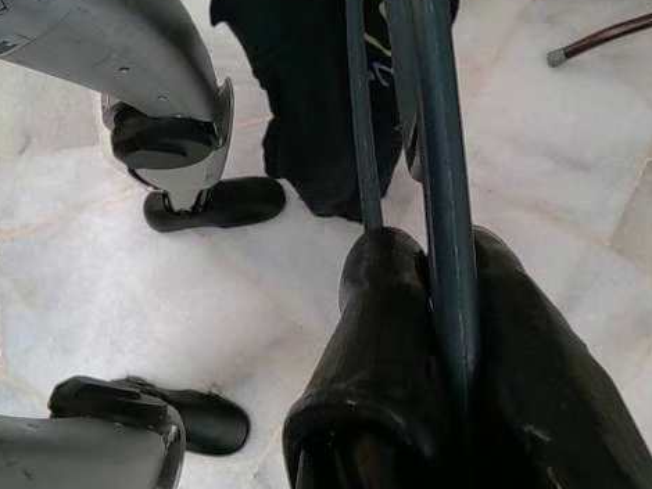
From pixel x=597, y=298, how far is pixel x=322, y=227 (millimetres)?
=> Around 403mm
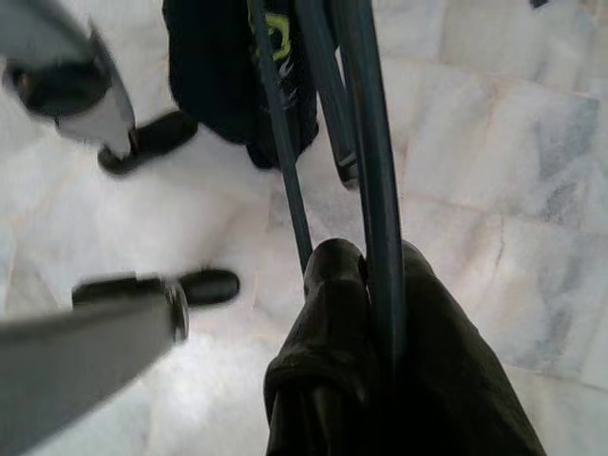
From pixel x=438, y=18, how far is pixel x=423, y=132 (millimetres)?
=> Around 237mm
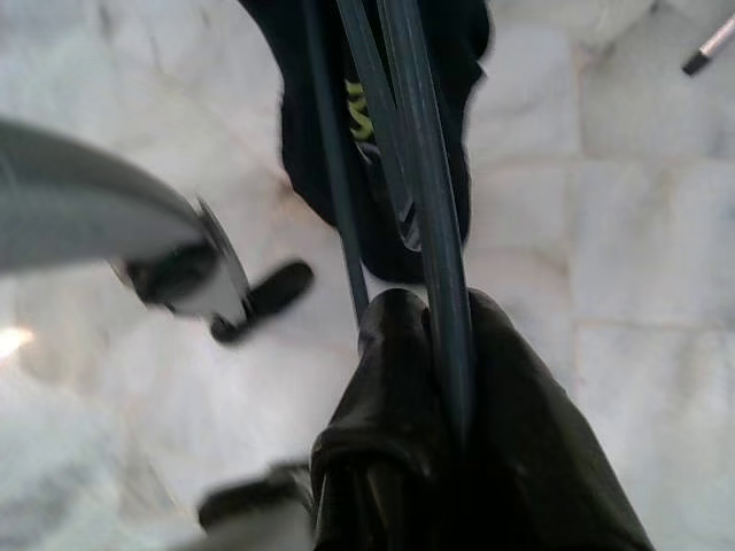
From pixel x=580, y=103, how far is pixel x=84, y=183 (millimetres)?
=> Around 759mm
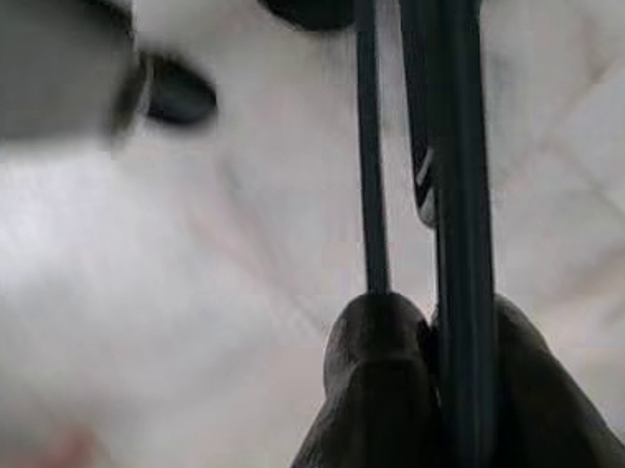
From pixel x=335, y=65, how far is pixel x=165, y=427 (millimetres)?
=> Around 427mm
